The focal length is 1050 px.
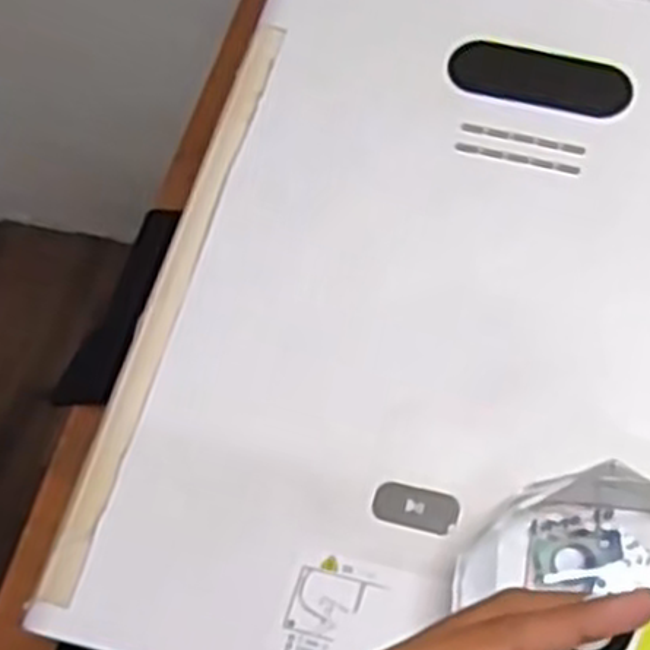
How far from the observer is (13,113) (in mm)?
1967

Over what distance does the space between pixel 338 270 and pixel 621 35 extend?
25.3 centimetres

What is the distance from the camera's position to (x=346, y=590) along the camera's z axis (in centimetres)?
58.1

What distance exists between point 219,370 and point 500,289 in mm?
178

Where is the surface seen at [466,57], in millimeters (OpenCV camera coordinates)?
(98, -179, 725)

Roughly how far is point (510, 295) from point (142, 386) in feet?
0.76

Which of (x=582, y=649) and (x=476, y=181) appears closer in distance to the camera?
(x=582, y=649)

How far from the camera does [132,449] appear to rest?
64.4cm

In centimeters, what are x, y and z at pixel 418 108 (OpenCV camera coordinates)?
(6.4, -14.1, 70.9)

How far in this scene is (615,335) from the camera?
0.62m

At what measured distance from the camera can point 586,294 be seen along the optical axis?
63.8 cm

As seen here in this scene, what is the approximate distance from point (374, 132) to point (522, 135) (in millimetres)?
96

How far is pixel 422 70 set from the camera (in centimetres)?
72.2

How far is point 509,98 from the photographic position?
0.70m

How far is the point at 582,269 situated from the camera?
64.6 centimetres

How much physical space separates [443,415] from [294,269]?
0.436ft

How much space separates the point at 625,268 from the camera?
2.091 feet

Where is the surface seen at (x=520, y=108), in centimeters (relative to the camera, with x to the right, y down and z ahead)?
(13.0, -14.2, 69.9)

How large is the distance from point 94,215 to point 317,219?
1.35 meters

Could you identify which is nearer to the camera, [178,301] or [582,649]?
[582,649]
